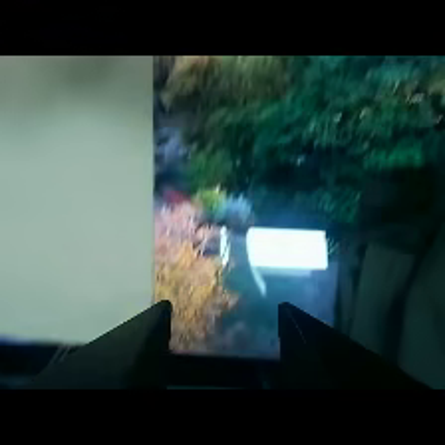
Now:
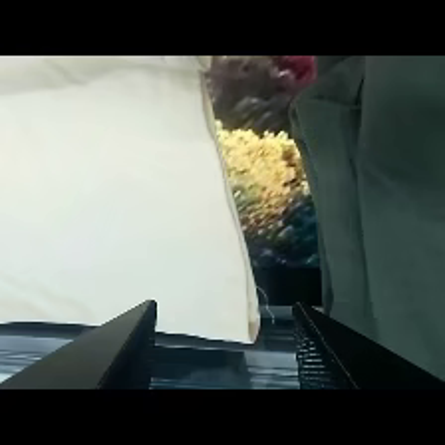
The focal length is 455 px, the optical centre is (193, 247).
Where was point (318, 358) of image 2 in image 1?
on the gripper
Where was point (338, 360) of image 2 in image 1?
on the gripper
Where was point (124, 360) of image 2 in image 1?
on the gripper
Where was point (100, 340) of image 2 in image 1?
on the gripper
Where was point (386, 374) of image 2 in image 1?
on the gripper
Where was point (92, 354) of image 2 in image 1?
on the gripper
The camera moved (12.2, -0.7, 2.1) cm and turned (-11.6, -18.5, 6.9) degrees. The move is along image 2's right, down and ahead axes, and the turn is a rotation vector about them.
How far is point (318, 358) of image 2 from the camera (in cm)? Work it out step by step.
Same point in image 1: it moves with the camera, so can't triangulate
Estimated depth ≈ 14.0 cm
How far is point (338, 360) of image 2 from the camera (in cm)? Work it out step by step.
Same point in image 1: it moves with the camera, so can't triangulate
Estimated depth ≈ 12.5 cm
